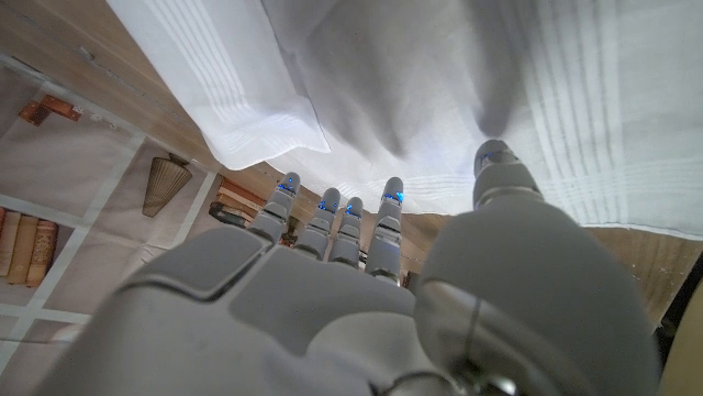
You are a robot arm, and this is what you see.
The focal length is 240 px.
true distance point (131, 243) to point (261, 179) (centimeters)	31
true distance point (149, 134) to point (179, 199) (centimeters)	14
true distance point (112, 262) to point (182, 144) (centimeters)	27
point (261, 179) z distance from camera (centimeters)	50
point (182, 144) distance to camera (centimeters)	48
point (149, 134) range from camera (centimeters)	53
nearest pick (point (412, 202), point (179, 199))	point (412, 202)
